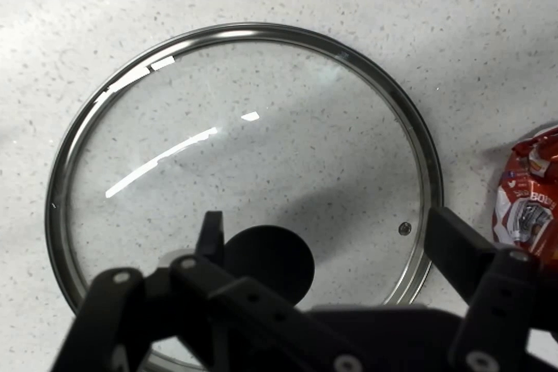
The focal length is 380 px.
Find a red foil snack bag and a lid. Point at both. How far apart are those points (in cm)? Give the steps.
Red foil snack bag: at (536, 220), depth ≈ 24.7 cm
Lid: at (251, 123), depth ≈ 25.7 cm
Gap across the image ≈ 19.8 cm
Depth gap = 25.7 - 24.7 = 1.0 cm
Total distance = √(gap across the image² + depth gap²) = √(19.8² + 1.0²) = 19.8 cm
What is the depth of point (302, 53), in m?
0.248
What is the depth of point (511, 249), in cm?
11.6
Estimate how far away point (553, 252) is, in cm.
25.1
